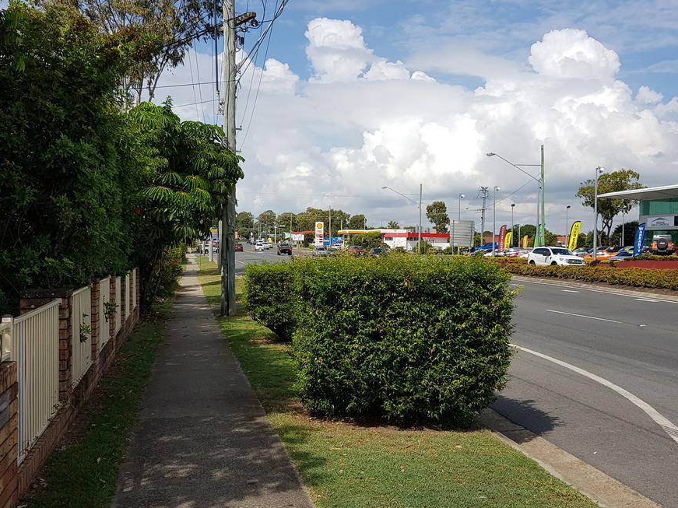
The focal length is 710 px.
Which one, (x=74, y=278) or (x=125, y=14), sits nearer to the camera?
(x=74, y=278)

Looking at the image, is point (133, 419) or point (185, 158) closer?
point (133, 419)

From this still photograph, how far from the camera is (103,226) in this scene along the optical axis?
26.4ft

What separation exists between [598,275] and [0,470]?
31.3 metres

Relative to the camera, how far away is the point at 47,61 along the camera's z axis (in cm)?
715

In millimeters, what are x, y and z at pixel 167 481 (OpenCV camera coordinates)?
(-1272, 1694, 5209)

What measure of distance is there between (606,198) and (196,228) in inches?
2591

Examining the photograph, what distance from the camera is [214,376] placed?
9906 millimetres

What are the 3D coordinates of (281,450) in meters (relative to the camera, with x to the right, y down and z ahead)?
(-0.50, 1.70, 6.05)

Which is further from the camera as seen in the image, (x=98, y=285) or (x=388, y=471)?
(x=98, y=285)

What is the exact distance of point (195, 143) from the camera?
1682cm

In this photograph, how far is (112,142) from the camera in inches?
322

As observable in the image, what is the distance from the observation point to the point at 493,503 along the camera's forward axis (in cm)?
481

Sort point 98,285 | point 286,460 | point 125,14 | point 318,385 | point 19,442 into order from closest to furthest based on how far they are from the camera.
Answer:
point 19,442 → point 286,460 → point 318,385 → point 98,285 → point 125,14

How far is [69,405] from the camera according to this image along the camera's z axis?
6798 millimetres

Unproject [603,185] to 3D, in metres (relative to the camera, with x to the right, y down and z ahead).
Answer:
(28.77, -7.42, 77.27)

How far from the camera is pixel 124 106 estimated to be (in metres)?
10.5

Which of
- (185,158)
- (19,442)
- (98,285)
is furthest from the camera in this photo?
(185,158)

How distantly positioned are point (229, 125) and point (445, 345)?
13.9 meters

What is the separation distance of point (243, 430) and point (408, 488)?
2.19 metres

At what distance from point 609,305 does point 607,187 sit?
5929 centimetres

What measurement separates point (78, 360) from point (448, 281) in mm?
3804

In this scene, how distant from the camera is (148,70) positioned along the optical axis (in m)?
27.7
